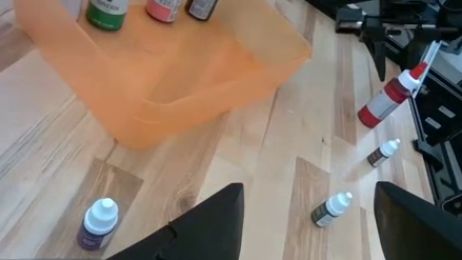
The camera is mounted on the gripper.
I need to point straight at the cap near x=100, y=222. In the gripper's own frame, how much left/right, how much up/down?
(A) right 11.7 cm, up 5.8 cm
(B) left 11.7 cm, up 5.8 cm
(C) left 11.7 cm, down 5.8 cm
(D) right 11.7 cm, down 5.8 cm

C

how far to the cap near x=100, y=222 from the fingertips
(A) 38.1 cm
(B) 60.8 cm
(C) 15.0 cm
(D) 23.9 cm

C

